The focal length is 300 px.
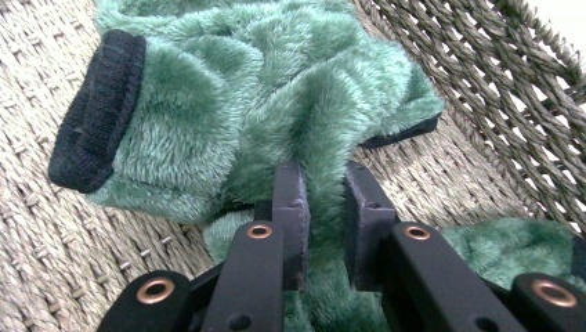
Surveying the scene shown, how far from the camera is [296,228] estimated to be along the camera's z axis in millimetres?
76

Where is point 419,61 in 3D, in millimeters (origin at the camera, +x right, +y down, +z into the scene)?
(73, -61, 173)

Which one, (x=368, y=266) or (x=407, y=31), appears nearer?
(x=368, y=266)

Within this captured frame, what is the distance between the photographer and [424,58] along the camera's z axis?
169mm

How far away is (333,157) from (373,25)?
0.13 meters

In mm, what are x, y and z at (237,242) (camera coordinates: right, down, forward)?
(-12, 17, 67)

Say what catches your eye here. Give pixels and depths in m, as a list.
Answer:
- green fleece garment [277, 89]: 0.098 m

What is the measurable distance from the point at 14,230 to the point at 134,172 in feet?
0.31

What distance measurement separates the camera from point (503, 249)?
0.14 meters

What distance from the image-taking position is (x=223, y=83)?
9.4 cm

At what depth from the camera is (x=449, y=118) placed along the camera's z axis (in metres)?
0.17

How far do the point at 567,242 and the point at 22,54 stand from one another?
0.29m

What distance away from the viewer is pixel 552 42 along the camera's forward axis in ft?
0.37

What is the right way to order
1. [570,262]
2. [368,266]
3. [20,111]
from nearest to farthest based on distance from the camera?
[368,266] → [570,262] → [20,111]

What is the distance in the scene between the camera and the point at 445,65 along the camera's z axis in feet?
0.52

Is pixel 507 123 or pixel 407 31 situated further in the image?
pixel 407 31

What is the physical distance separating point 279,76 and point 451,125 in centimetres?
12.4

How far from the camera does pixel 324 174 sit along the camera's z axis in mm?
92
